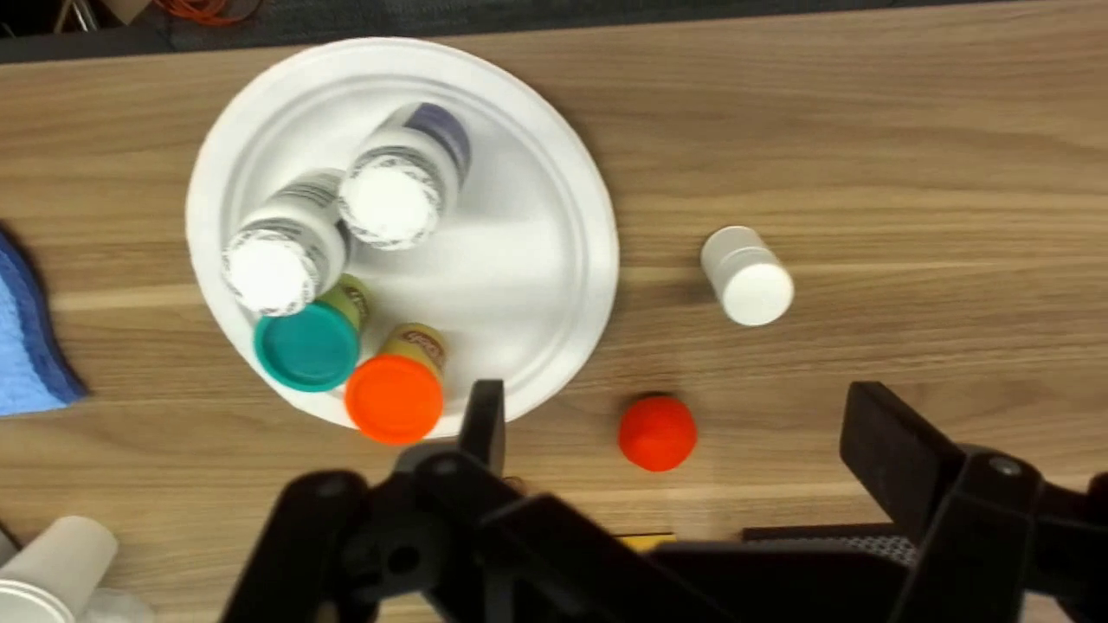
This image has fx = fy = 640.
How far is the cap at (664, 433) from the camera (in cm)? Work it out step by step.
Physical span ≈ 4.4 cm
Opposite edges: (619, 433), (696, 433)
Span in pixels = 696 - 619 = 77 px
Depth = focal length * physical span / span in pixels = 640 * 4.4 / 77 = 36.6 cm
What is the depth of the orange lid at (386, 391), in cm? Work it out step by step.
Physical span ≈ 5.0 cm
Opposite edges: (361, 366), (428, 433)
Span in pixels = sqrt((428 - 361)^2 + (433 - 366)^2) = 95 px
Depth = focal length * physical span / span in pixels = 640 * 5.0 / 95 = 33.7 cm
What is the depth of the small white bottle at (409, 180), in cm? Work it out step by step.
Physical span ≈ 4.1 cm
Opposite edges: (363, 142), (446, 210)
Span in pixels = sqrt((446 - 363)^2 + (210 - 142)^2) = 107 px
Depth = focal length * physical span / span in pixels = 640 * 4.1 / 107 = 24.5 cm
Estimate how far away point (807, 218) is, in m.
0.34
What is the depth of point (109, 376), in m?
0.38
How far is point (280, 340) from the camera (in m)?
0.31
